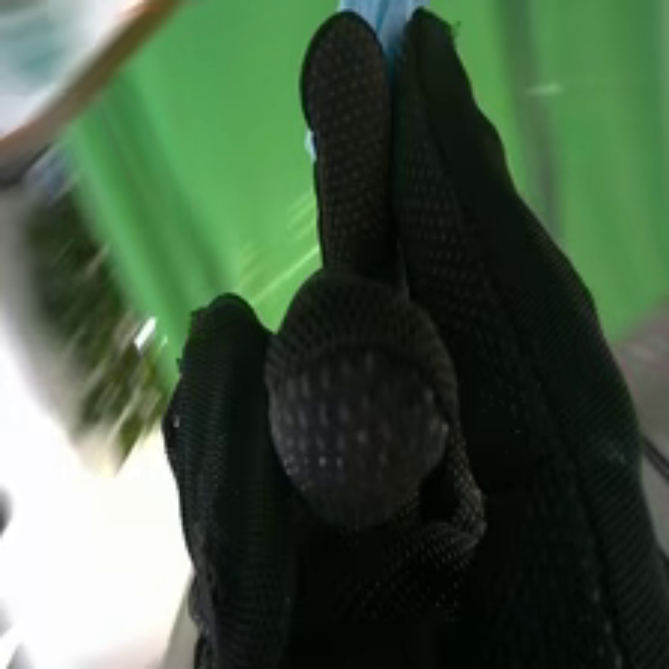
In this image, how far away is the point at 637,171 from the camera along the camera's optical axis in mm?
1176

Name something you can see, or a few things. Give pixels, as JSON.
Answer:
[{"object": "light blue flower", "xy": [386, 16]}]

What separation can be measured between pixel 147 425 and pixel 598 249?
10.016 feet

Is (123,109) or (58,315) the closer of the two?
(123,109)

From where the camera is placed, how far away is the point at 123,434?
8.857 ft

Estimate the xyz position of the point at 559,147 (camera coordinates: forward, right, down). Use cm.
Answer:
(115.3, 76.6, -35.7)

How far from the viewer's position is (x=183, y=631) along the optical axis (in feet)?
9.47

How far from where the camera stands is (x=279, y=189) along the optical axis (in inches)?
47.76

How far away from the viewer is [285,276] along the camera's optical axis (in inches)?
50.74

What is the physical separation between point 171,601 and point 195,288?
2368mm

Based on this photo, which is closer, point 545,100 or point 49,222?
point 545,100

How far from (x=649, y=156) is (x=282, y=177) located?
1285mm

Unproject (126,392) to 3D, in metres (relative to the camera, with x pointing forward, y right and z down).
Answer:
(2.730, -1.718, 0.279)

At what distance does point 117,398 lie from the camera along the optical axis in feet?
8.84

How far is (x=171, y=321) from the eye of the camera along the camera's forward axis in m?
1.28

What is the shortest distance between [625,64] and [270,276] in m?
1.27

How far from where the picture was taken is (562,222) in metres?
1.21
